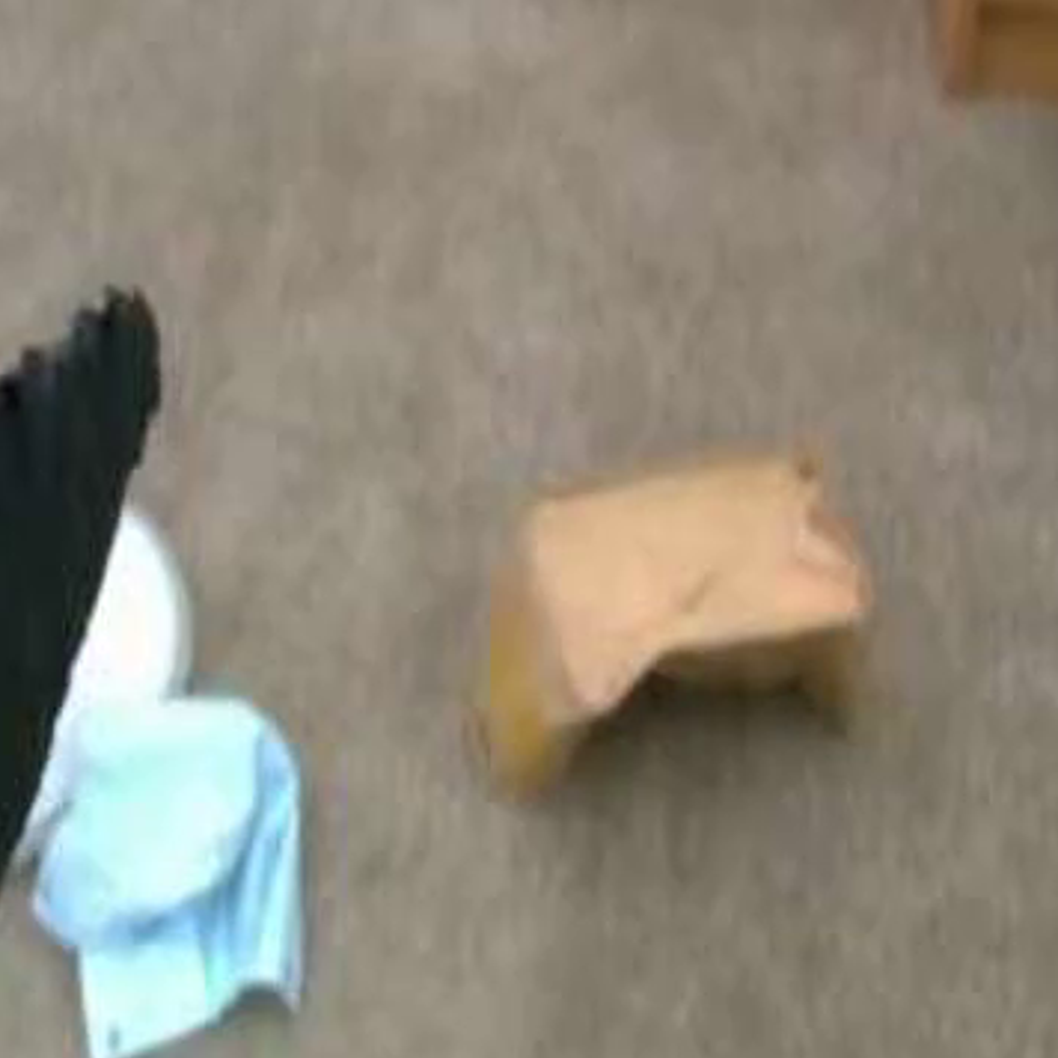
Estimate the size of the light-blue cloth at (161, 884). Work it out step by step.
True size ≈ 10.0 cm
Opposite edges: (36, 887), (298, 881)
Size in pixels = sqrt((298 - 36)^2 + (887 - 881)^2) = 262 px
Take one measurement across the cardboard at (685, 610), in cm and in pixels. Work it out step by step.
True size ≈ 15.8 cm
Opposite edges: (487, 658), (860, 569)
Size in pixels = sqrt((860 - 487)^2 + (658 - 569)^2) = 383 px
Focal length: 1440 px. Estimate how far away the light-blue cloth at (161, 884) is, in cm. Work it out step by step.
Depth = focal length * true size / size in pixels = 1440 * 10.0 / 262 = 55.0 cm
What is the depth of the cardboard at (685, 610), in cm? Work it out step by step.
Depth = focal length * true size / size in pixels = 1440 * 15.8 / 383 = 59.4 cm
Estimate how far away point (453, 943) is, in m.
0.565
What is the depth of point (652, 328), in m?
0.806
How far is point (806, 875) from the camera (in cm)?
59.2
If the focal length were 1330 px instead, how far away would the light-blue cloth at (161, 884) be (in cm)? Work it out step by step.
Depth = focal length * true size / size in pixels = 1330 * 10.0 / 262 = 50.8 cm
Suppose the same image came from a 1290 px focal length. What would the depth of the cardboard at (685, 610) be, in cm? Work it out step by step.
Depth = focal length * true size / size in pixels = 1290 * 15.8 / 383 = 53.2 cm
